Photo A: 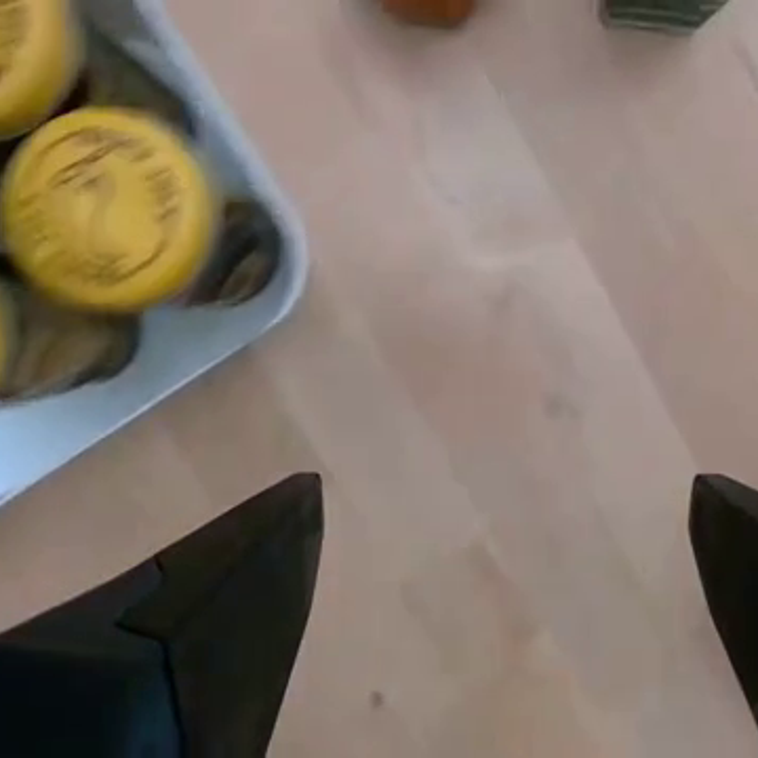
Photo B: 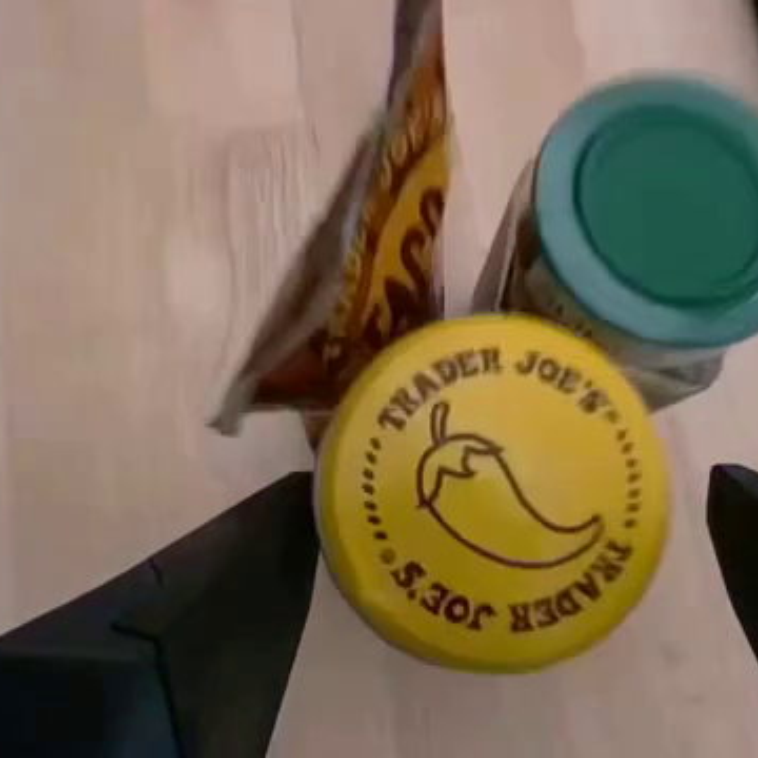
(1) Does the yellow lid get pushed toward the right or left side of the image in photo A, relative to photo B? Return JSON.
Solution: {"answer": "left"}
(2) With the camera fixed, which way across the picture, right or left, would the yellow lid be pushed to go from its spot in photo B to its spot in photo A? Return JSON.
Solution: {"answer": "left"}
